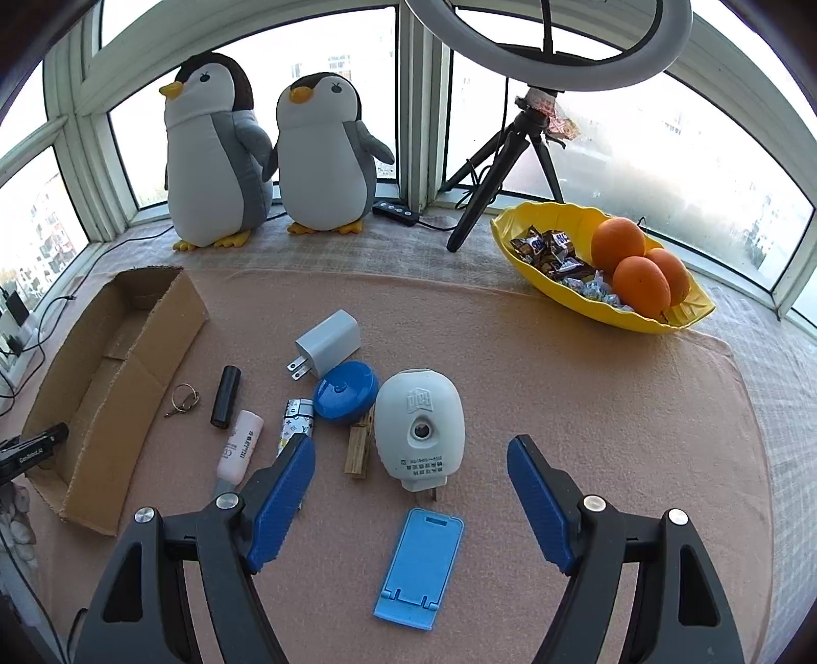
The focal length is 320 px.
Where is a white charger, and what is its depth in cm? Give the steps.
Position in the image: (328, 344)
Opposite edges: (292, 372), (356, 321)
Span in pixels = √((356 − 292)² + (372 − 321)²) = 82 px
Real span ≈ 6.2 cm
Distance from the camera = focal length × real span / span in pixels = 320 × 6.2 / 82 = 24.2 cm
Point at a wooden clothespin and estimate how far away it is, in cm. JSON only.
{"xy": [359, 450], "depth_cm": 19.9}
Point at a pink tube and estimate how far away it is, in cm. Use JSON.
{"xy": [241, 446], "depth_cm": 19.2}
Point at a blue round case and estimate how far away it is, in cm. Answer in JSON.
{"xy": [346, 392], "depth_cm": 21.5}
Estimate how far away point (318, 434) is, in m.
0.22
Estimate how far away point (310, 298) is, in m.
0.30
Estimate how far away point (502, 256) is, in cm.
35.5
